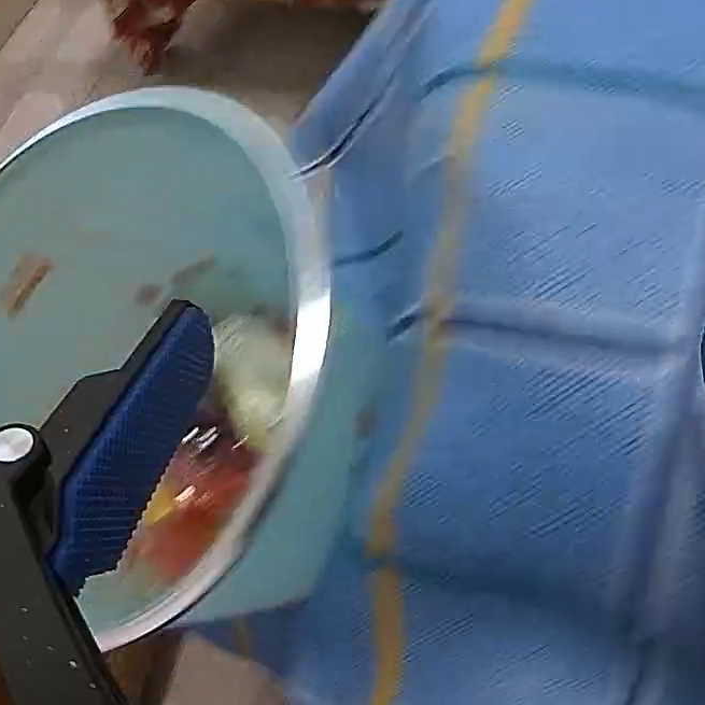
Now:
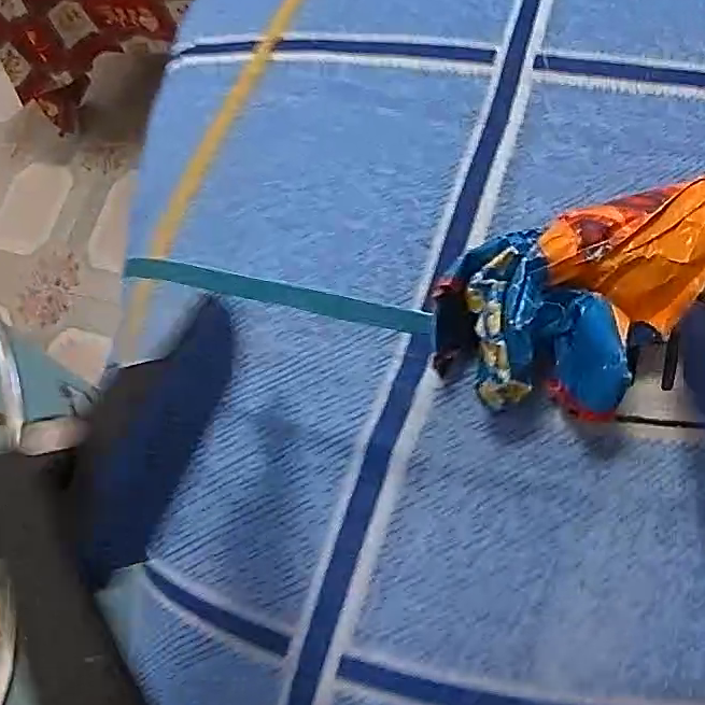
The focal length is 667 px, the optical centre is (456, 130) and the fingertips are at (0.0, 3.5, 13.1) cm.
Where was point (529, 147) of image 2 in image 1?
out of view
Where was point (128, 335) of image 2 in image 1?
[468, 122]
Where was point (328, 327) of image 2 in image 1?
[670, 100]
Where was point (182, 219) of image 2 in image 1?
[518, 31]
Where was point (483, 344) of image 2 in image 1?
out of view
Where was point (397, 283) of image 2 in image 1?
out of view
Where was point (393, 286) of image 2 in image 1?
out of view
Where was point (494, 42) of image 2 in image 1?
out of view
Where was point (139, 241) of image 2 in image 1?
[460, 54]
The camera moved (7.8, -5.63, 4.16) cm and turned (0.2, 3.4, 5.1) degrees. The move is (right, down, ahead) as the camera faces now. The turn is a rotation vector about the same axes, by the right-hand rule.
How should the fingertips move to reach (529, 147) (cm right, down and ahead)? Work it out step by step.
Match in image 1: out of view, so can't triangulate
Depth ≈ 16.9 cm
Right of the camera = (x - centre x) · depth / focal length = (529 - 456) · 16.9 / 667 = 1.8 cm
Down from the camera = (y - centre y) · depth / focal length = (147 - 130) · 16.9 / 667 = 0.4 cm
From the fingertips = (right, down, depth) - fingertips = (1.8, 0.4, 16.9) - (0.0, 3.5, 13.1) = (1.8, -3.1, 3.8) cm
Would closing now pinch that exact spot? no
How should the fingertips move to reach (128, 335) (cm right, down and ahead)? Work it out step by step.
Match in image 1: (468, 122)
Lens distortion: too large to triangulate
Depth ≈ 15.7 cm
Right of the camera ≈ -8.8 cm
Down from the camera ≈ 5.5 cm
From the fingertips = (right, down, depth) - fingertips = (-8.8, 5.5, 15.7) - (0.0, 3.5, 13.1) = (-8.8, 2.0, 2.6) cm
Would closing now pinch that exact spot? no
